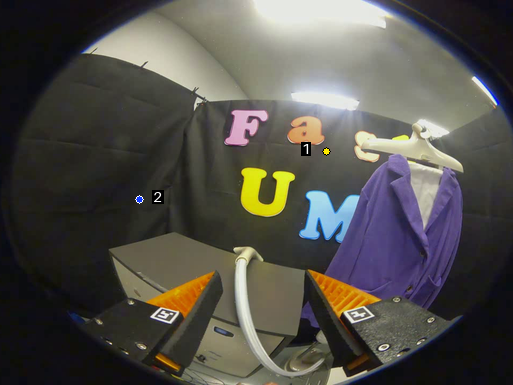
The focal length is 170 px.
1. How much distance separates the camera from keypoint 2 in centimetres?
84.8 centimetres.
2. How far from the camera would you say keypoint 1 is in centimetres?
95.1 centimetres.
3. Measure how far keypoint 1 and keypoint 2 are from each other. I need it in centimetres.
112.9 centimetres.
